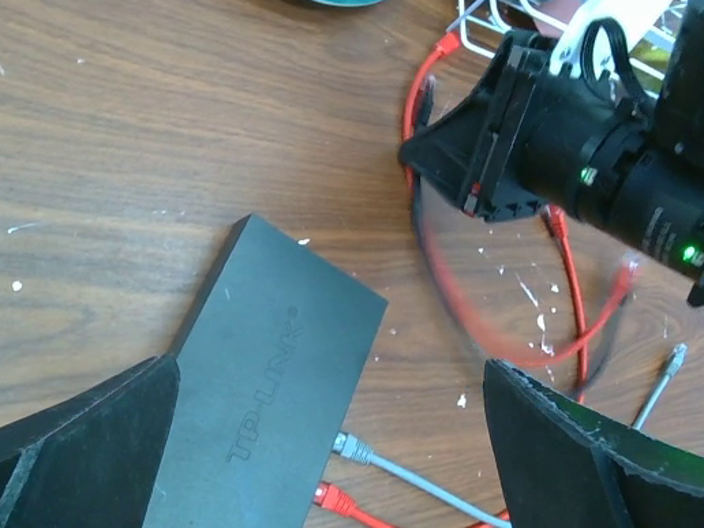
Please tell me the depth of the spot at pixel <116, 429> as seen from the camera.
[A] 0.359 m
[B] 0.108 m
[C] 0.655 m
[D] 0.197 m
B
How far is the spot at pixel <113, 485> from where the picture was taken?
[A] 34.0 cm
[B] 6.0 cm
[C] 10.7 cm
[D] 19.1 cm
C
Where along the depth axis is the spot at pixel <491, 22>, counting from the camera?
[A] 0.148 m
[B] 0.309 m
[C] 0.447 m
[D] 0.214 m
C
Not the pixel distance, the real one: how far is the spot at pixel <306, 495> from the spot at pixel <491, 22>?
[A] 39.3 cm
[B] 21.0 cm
A
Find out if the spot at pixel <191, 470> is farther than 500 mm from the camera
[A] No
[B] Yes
A
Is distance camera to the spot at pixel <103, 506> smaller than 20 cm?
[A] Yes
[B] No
A
